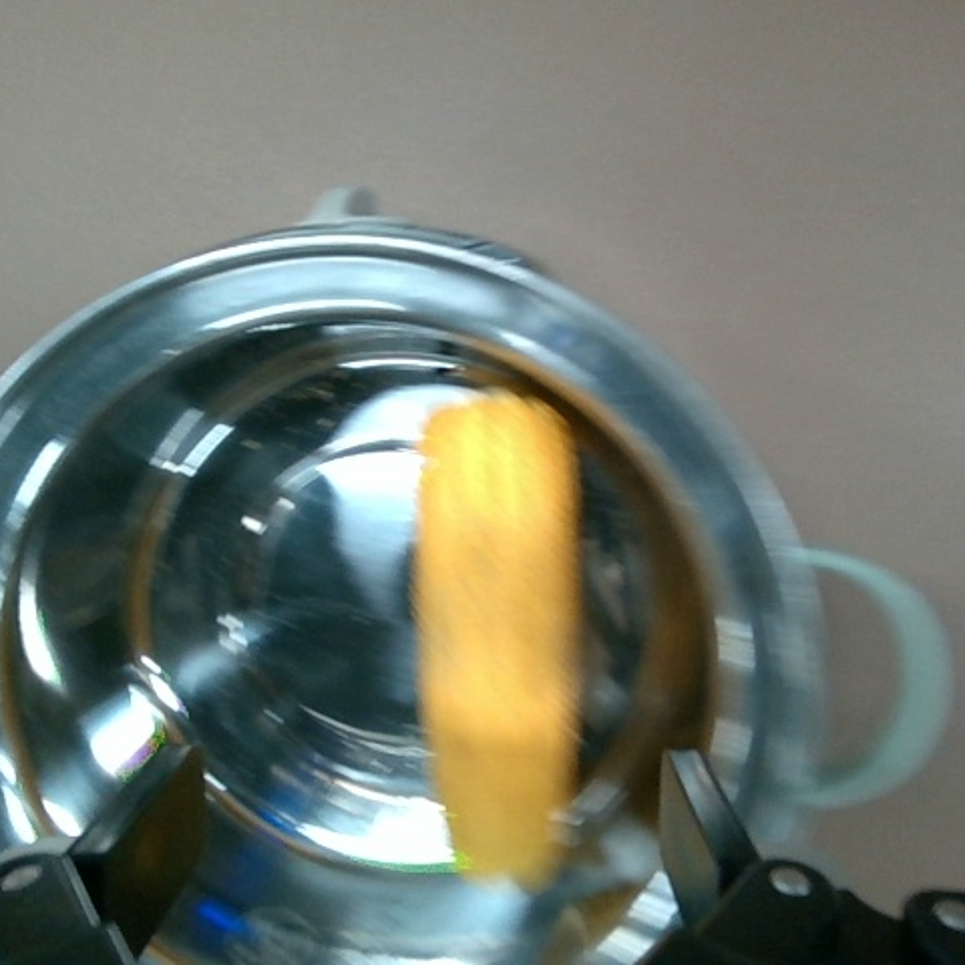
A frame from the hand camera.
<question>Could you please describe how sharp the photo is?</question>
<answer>The photo is rather blurry, and it looks as though there was motion when it was taken.</answer>
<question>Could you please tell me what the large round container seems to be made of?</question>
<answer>It seems to be made of shiny, polished metal, possibly stainless steel.</answer>
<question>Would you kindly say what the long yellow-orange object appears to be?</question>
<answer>It appears to be an ear of corn, possibly a toy one.</answer>
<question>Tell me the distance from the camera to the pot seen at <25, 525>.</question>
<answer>20.8 centimeters</answer>
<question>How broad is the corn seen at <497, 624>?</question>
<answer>4.5 centimeters</answer>
